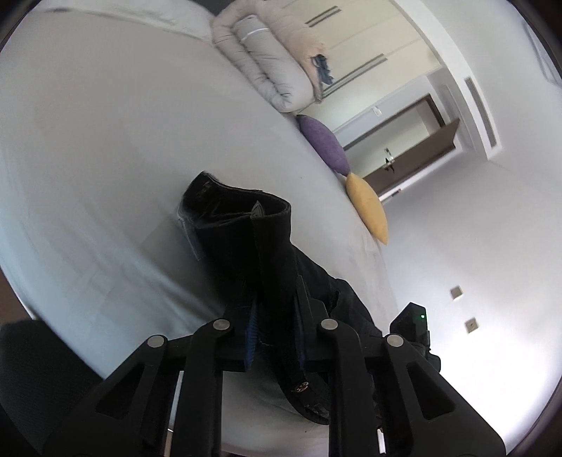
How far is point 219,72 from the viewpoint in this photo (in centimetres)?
67.0

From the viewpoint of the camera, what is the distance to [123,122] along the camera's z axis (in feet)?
0.742

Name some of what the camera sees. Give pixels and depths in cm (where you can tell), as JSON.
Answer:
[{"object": "white bed", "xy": [105, 158], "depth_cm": 18.7}, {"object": "yellow cushion", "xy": [368, 211], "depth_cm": 125.9}, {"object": "rolled duvet", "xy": [267, 63], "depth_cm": 91.1}, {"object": "black pants", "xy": [253, 246]}, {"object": "purple cushion", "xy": [325, 146], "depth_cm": 121.4}]

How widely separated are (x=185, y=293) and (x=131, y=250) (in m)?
0.070

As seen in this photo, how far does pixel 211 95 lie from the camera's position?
1.621 feet

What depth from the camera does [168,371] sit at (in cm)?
5.8

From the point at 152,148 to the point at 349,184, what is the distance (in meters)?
1.201

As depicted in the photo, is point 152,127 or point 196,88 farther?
point 196,88

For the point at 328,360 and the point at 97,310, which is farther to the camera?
the point at 97,310

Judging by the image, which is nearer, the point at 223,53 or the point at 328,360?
the point at 328,360

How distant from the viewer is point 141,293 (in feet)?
0.528

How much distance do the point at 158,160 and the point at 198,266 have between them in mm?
158

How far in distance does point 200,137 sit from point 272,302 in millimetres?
356

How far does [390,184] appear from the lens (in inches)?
114.22

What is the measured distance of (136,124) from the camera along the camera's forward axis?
0.808ft

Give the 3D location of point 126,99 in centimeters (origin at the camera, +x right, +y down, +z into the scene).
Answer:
(-24.3, -21.1, 24.3)

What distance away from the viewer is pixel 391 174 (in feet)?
9.391

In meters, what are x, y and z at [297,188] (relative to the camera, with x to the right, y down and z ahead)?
(0.064, -0.118, 0.626)
